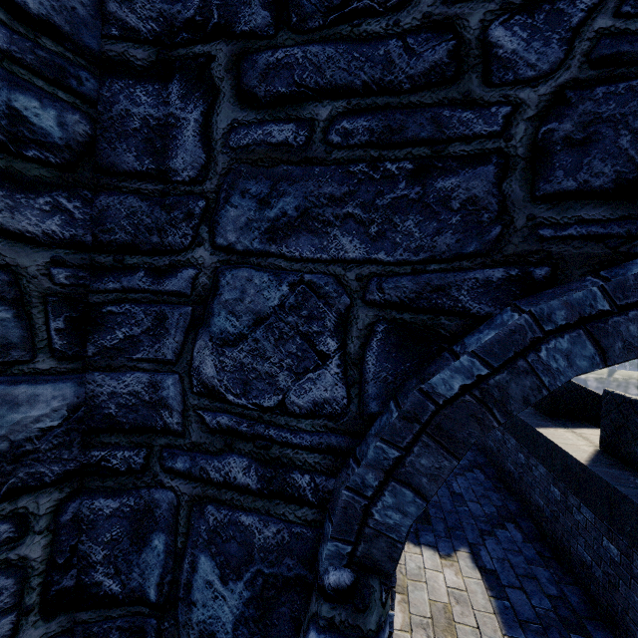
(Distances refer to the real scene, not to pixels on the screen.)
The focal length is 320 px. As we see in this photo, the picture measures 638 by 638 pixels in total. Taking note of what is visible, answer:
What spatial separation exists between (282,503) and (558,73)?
2116mm

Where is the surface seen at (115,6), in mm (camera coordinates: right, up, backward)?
(-974, 1492, -1523)

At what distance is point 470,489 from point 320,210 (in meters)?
7.64

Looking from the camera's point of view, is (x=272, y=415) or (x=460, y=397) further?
(x=272, y=415)

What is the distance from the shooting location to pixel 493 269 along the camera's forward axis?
1280 mm

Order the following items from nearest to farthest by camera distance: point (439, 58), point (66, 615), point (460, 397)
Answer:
1. point (460, 397)
2. point (439, 58)
3. point (66, 615)

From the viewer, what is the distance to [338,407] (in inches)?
55.5

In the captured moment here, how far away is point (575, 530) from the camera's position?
4.66m

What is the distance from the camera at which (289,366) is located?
146 centimetres

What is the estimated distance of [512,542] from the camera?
531cm

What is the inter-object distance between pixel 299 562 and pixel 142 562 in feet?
2.72

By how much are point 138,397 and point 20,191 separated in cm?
101

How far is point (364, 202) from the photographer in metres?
1.38

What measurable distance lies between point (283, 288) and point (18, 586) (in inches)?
67.8

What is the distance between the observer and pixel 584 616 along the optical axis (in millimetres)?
4035

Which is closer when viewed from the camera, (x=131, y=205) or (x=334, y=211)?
(x=334, y=211)

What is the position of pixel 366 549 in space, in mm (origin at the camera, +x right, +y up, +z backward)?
(195, -951, -1314)

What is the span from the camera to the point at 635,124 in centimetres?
118

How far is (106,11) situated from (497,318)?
2263 millimetres

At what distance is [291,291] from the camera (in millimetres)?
1452

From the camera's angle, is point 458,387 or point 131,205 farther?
point 131,205

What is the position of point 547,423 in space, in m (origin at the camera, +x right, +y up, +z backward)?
(4.58, -2.09, -6.39)

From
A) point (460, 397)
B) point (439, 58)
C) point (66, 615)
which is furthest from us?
point (66, 615)
